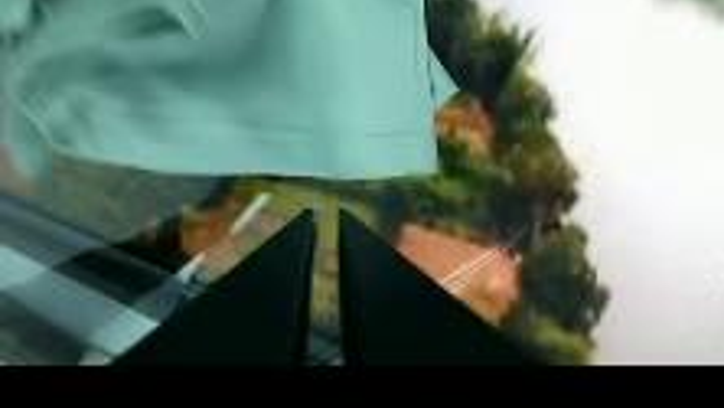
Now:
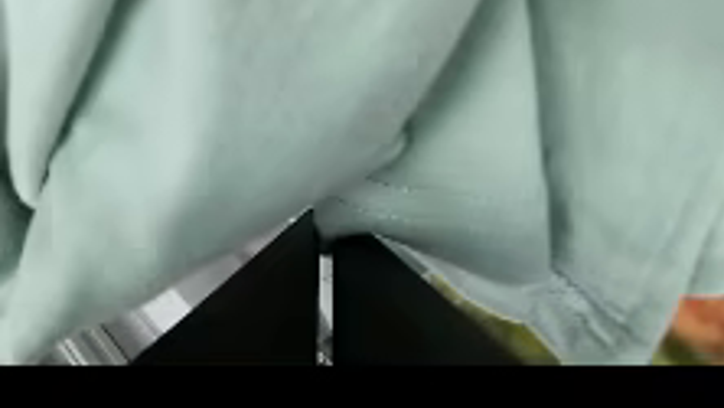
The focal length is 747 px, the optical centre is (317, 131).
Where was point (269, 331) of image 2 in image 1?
on the gripper
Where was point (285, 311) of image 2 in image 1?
on the gripper
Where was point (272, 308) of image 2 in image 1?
on the gripper
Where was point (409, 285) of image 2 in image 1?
on the gripper
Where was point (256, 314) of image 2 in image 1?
on the gripper
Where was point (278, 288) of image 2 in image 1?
on the gripper
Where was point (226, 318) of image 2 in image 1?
on the gripper
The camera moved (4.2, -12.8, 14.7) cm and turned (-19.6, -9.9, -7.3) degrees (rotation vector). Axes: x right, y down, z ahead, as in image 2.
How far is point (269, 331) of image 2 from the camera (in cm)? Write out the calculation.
Match in image 1: it moves with the camera, so can't triangulate
Depth ≈ 10.9 cm
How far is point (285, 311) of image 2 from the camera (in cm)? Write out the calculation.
Match in image 1: it moves with the camera, so can't triangulate
Depth ≈ 11.8 cm
